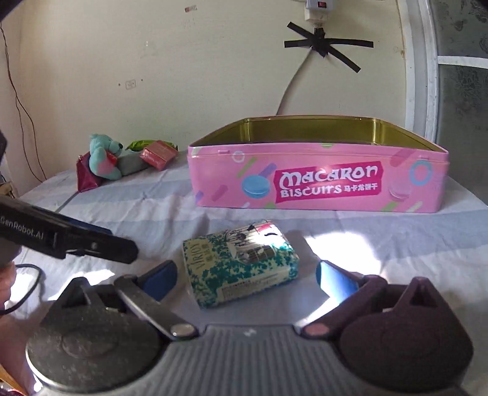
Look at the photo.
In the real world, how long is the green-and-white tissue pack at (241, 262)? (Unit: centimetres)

7.2 centimetres, roughly.

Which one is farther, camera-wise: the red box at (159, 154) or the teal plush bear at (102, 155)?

The red box.

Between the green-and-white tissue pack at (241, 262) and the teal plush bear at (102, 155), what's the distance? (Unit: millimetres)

I'd say 356 millimetres.

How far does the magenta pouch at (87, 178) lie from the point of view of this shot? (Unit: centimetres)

Estimated at 36.5 centimetres.

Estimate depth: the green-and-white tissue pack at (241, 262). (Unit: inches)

The depth is 5.8 inches.

